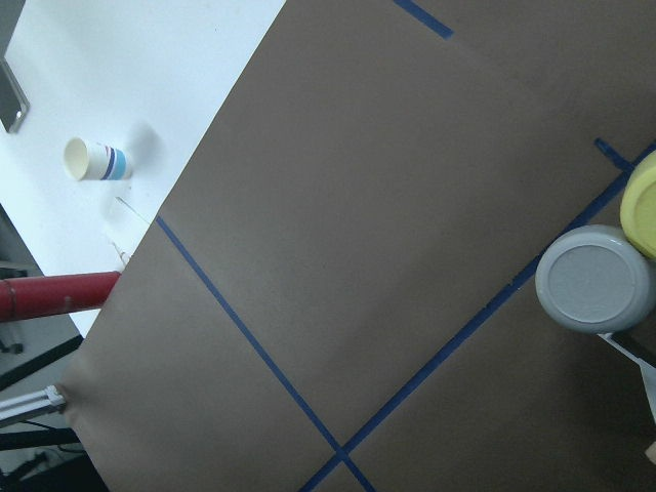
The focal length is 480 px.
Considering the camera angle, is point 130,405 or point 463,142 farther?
point 130,405

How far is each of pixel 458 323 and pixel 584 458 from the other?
15.5 cm

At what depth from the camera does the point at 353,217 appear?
0.519 m

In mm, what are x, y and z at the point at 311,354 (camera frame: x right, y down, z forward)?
(-20, 122, 550)

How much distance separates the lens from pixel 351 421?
20.73 inches

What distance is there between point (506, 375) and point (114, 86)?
81.1 cm

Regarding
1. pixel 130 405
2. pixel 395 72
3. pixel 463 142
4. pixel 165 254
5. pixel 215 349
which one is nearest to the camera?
pixel 463 142

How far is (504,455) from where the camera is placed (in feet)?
1.461

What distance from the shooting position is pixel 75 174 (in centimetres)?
79.2

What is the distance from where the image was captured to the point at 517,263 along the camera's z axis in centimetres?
43.6

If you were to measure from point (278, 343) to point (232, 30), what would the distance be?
0.477 metres

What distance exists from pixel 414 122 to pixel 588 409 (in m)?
0.308

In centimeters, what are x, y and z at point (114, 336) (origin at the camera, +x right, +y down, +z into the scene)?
(-32.8, 13.5, 73.0)

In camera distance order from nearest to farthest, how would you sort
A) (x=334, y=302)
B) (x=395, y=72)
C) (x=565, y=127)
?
(x=565, y=127) → (x=395, y=72) → (x=334, y=302)

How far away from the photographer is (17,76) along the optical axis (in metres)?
1.028

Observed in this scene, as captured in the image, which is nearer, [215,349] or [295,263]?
[295,263]

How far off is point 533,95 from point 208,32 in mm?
531

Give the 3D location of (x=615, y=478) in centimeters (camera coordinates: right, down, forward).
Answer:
(24.3, 19.4, 40.0)

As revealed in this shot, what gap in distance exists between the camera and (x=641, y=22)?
0.385 metres

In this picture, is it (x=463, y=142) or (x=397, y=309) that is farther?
(x=397, y=309)

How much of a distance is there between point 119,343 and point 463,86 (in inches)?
23.66

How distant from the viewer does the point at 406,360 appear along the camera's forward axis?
49.2 cm

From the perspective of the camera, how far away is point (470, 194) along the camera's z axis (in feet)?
1.492
